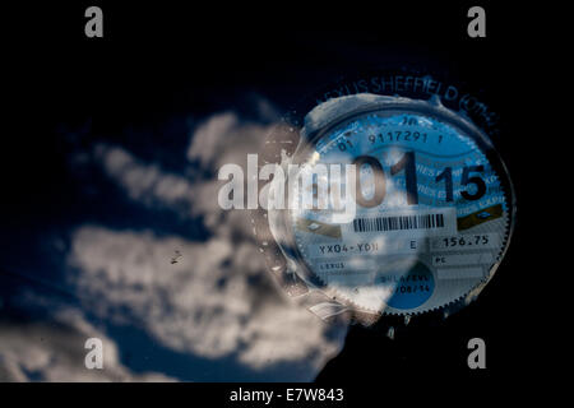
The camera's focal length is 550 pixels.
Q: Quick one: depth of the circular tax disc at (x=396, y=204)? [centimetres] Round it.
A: 18 cm.
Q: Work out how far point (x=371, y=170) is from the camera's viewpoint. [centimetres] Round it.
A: 18 cm.
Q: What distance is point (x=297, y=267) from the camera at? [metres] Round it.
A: 0.18 m.
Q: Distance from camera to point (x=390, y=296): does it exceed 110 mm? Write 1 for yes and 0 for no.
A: 1
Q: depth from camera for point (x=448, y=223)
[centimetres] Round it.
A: 18 cm.
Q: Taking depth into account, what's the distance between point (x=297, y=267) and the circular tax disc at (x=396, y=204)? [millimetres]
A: 38 mm.
